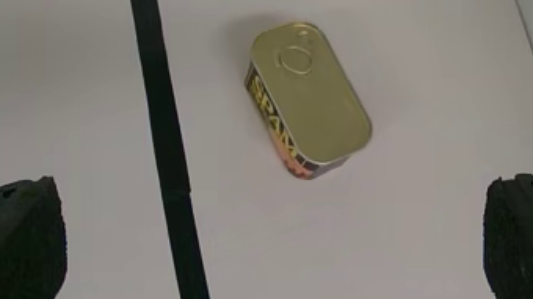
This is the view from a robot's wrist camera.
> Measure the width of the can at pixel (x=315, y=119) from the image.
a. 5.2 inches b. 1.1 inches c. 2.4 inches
c. 2.4 inches
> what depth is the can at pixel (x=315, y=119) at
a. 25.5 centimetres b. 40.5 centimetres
b. 40.5 centimetres
